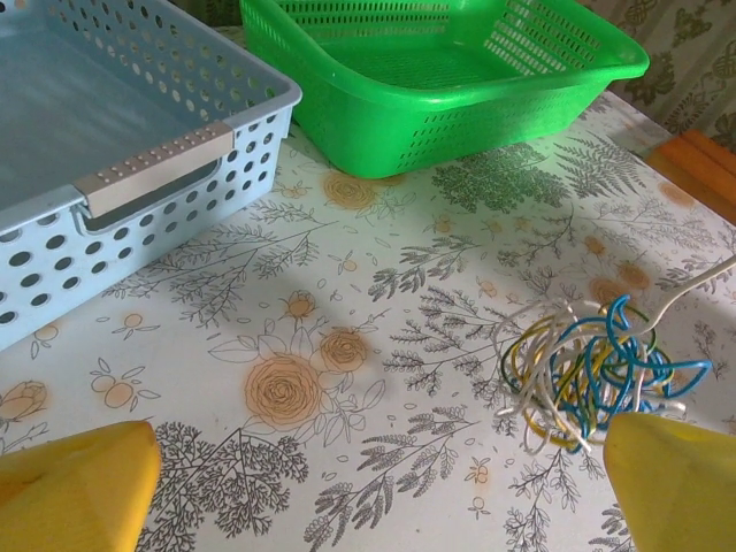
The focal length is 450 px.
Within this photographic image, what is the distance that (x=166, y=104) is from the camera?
0.346 m

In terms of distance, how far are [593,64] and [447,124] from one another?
0.844 ft

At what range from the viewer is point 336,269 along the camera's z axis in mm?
295

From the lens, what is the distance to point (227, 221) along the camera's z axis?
298mm

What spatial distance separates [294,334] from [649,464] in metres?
0.200

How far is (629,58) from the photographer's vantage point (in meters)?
0.435

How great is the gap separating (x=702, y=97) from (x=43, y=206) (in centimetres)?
74.0

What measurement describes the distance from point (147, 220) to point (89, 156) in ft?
0.371

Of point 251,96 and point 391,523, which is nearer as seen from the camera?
point 391,523

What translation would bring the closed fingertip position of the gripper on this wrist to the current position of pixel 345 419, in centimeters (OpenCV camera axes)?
(-1.5, 3.9, 13.8)

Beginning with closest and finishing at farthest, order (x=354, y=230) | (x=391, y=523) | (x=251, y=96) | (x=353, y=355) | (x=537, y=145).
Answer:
(x=391, y=523)
(x=353, y=355)
(x=251, y=96)
(x=354, y=230)
(x=537, y=145)

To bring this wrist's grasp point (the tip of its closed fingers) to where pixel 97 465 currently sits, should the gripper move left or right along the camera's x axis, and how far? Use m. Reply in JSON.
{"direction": "left", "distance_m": 0.049}

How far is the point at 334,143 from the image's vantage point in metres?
0.336

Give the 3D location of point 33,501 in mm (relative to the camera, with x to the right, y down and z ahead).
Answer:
(-48, 32, 63)

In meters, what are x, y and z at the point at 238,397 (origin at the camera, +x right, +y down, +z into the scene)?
(-0.067, 0.061, 0.226)

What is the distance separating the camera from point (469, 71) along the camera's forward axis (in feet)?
1.739

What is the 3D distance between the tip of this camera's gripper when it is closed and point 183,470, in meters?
0.146

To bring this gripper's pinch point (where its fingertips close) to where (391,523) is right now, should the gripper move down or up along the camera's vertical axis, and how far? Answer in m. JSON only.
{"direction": "down", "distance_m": 0.080}

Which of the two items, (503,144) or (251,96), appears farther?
(503,144)

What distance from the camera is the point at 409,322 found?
0.923 feet

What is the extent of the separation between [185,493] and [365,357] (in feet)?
0.367

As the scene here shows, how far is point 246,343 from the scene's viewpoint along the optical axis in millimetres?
246

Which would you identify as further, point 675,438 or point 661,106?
point 661,106

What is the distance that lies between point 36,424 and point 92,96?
0.850ft

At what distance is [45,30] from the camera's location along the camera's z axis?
1.225 feet

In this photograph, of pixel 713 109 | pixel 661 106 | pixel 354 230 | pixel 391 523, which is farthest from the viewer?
pixel 661 106

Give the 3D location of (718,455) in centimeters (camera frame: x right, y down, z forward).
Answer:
(5.5, 2.9, 7.1)
